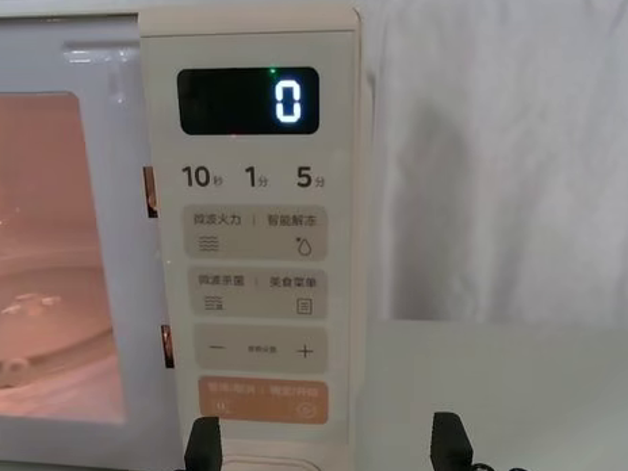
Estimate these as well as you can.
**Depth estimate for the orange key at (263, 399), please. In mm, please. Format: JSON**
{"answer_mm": 238}

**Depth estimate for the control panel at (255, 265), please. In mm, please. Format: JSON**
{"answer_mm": 219}

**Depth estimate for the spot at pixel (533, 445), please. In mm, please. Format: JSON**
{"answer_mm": 342}

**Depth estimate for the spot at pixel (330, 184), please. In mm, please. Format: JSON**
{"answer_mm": 206}

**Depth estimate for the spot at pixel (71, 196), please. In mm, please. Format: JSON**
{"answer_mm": 551}

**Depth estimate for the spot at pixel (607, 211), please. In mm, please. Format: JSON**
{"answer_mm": 540}

